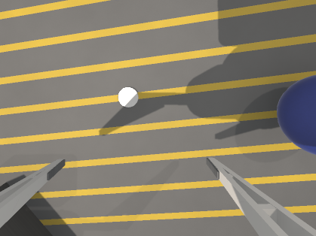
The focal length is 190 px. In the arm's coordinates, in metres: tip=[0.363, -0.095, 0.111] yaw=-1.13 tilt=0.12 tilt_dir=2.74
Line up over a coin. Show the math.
Coin: at (128, 97)
Spot straight below the gripper: (142, 141)
Error right in the picture ≈ -0.012 m
Error up in the picture ≈ 0.041 m
Picture right, in the arm's axes = (cos(yaw), sin(yaw)) = (cos(-1.13), sin(-1.13)) = (0.427, -0.904)
Picture up, in the arm's axes = (-sin(yaw), cos(yaw)) = (0.904, 0.427)
Move = error right × picture right + error up × picture up = -0.012 × (0.427, -0.904) + 0.041 × (0.904, 0.427) = (0.032, 0.028) m
Goal = tip + move = (0.363, -0.095) + (0.032, 0.028) = (0.395, -0.067) m
Distance to move = √(0.032² + 0.028²) = 0.043 m
Already lined up (within 0.02 m)? 0.043 ≥ 0.02, so no
